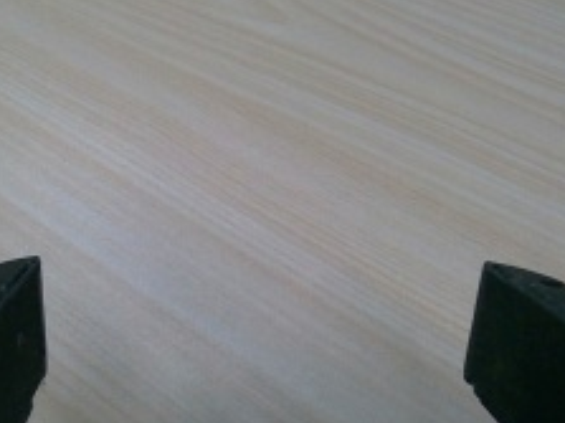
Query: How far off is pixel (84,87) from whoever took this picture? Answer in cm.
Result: 18.7cm
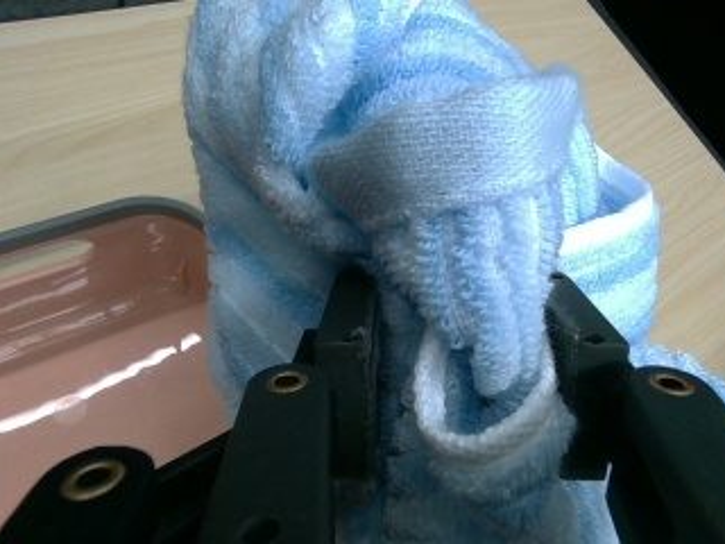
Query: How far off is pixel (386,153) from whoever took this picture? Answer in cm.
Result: 7.9cm
